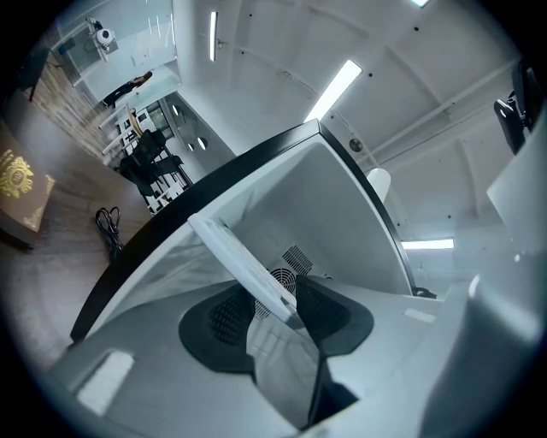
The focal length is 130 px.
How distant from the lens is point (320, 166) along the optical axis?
0.16m

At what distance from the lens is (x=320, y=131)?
141 millimetres

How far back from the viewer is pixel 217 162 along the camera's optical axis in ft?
10.68

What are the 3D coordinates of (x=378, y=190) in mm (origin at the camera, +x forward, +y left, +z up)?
(229, -218, 53)

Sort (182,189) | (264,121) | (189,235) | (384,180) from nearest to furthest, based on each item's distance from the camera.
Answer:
(189,235) → (384,180) → (182,189) → (264,121)

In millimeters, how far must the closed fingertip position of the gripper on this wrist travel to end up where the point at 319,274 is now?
263

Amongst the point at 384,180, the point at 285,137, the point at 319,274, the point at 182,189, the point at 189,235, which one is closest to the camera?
the point at 189,235

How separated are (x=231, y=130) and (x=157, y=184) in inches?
76.21

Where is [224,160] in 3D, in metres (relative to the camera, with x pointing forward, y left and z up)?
(3.106, 1.334, 1.437)

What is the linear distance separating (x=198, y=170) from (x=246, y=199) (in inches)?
159.36

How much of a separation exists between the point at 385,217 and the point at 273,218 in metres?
0.23

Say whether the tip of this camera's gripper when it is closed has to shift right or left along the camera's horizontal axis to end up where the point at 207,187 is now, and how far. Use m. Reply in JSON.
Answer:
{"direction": "left", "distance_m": 0.060}

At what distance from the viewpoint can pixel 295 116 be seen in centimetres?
216.4

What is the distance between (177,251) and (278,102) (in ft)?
10.13

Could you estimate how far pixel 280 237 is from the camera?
12.22 inches

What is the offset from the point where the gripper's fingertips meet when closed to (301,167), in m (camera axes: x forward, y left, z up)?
(0.065, -0.029, 0.121)

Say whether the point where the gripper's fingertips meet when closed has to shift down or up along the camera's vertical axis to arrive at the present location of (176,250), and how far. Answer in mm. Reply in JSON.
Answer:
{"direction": "up", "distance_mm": 25}

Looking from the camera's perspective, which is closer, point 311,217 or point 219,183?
point 219,183

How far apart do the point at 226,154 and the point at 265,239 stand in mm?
3187

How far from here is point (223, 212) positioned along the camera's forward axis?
0.11 m

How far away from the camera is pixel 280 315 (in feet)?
0.28

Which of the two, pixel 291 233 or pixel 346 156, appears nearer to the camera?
pixel 346 156

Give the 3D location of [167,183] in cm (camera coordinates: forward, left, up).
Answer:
(184.3, 187.7, 55.5)

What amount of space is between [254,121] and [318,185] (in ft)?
11.12

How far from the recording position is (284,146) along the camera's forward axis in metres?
0.12

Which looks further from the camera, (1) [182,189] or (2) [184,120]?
(2) [184,120]

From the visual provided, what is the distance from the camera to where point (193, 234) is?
9.1 cm
